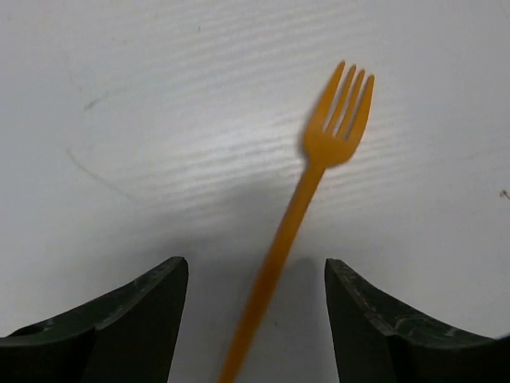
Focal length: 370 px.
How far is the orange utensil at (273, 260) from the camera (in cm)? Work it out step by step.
True size ≈ 16.0 cm
Edge pixels: (217, 382), (362, 70)
Size in pixels = sqrt((362 - 217)^2 + (382 - 70)^2) = 344 px
Distance = focal length * true size / size in pixels = 370 * 16.0 / 344 = 17.2 cm
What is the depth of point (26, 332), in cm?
7.4
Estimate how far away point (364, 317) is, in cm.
8.8
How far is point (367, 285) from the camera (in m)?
0.111
